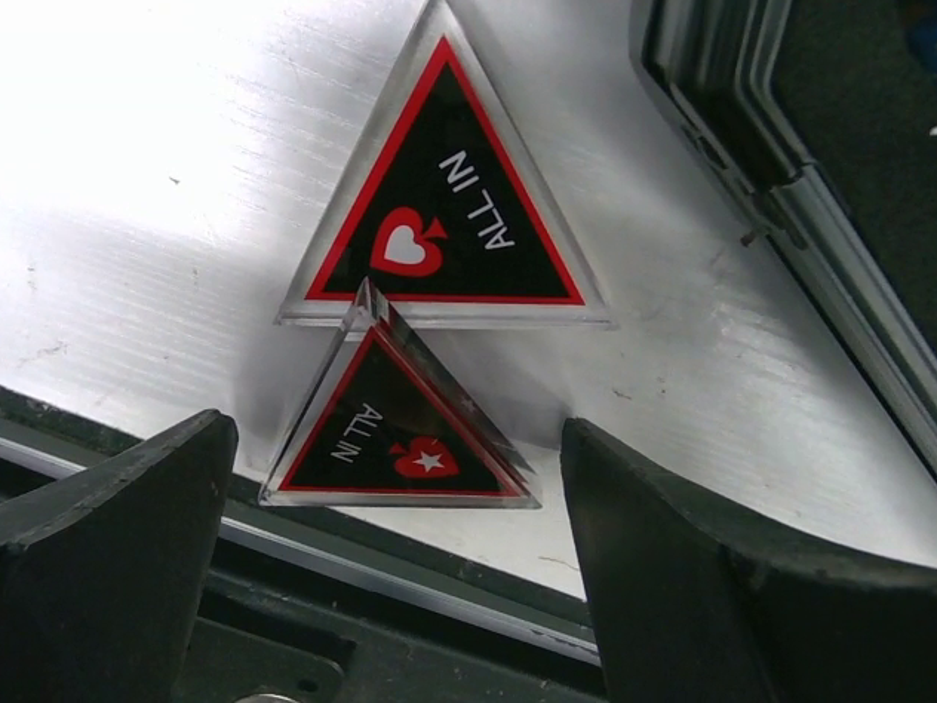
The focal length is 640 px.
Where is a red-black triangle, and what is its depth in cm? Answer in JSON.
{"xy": [444, 235], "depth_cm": 12.7}
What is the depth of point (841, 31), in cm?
6.3
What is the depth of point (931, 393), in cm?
8.0
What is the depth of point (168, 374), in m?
0.154
